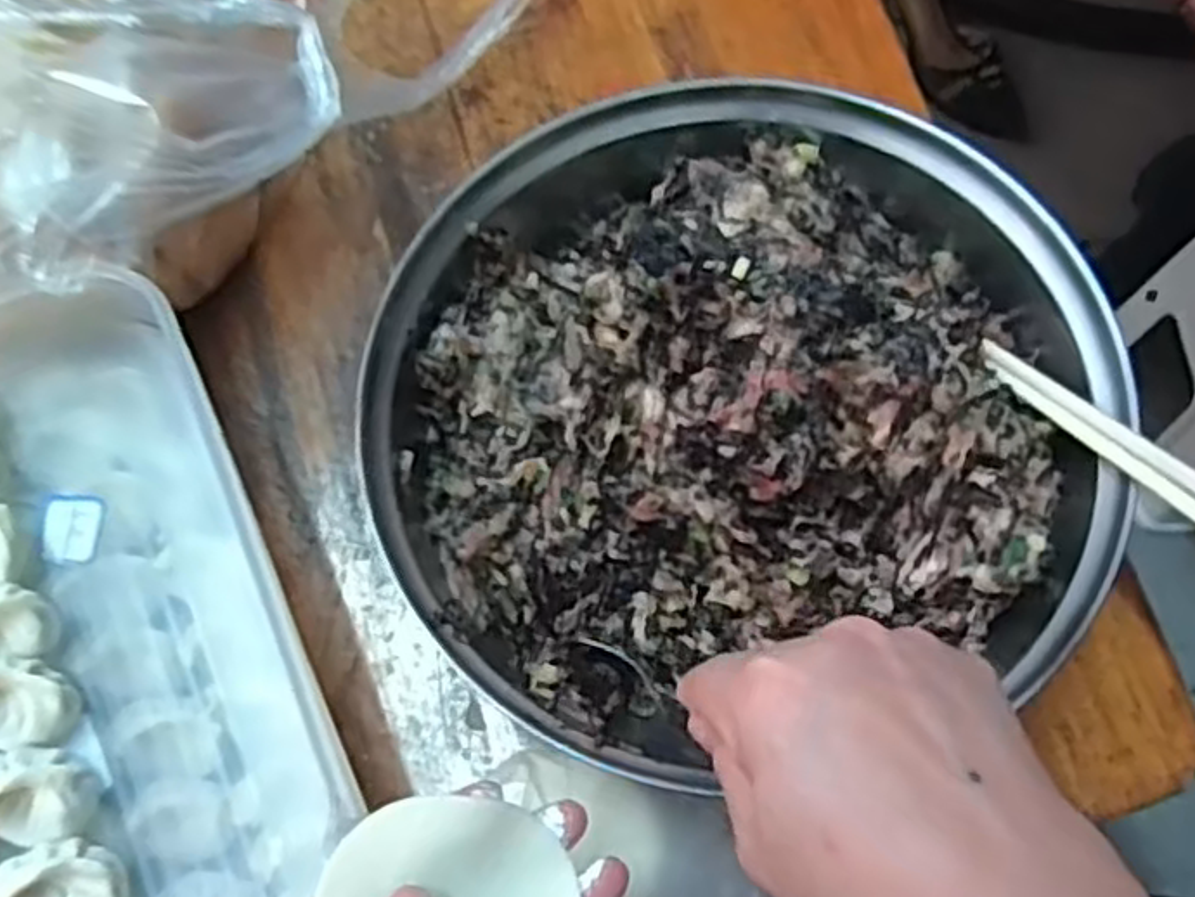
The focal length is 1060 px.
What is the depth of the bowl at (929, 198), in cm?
41.0
